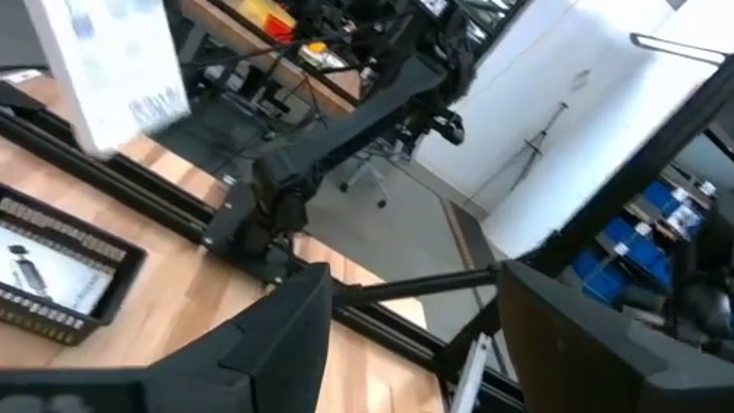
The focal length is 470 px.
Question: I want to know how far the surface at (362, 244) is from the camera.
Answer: Approximately 297.5cm.

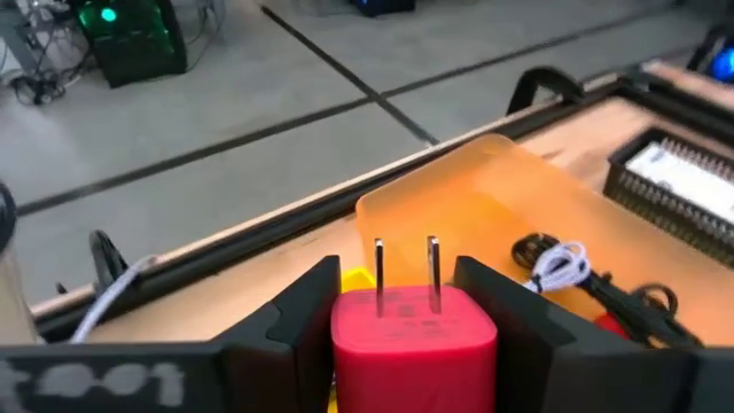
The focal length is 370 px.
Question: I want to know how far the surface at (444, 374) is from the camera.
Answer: Approximately 6.6cm.

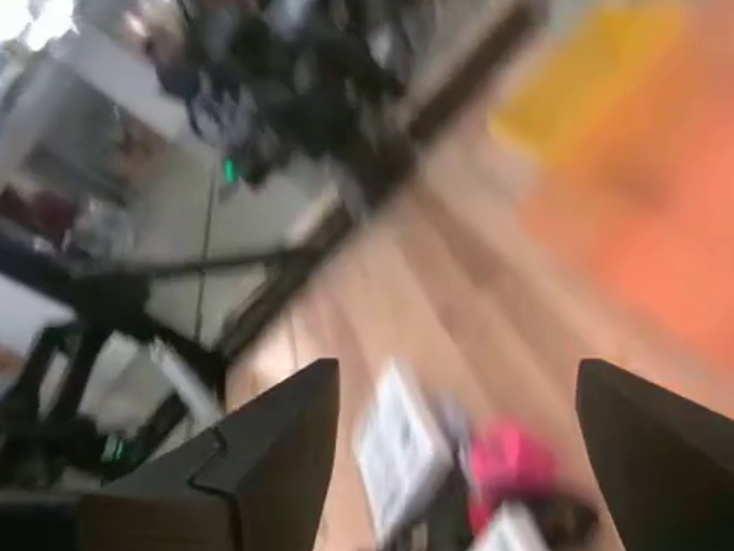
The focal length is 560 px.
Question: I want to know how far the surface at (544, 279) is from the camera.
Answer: Approximately 43.3cm.

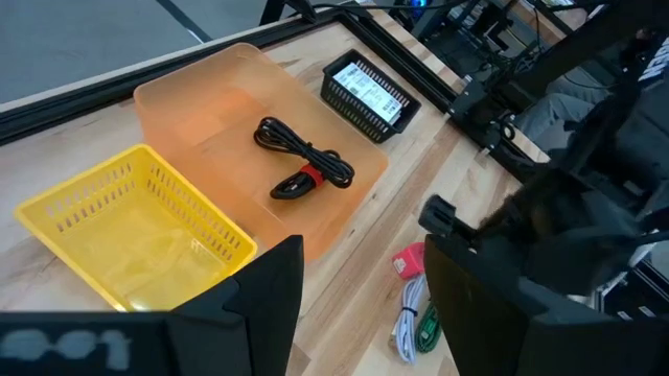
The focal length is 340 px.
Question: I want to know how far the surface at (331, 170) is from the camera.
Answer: Approximately 42.2cm.

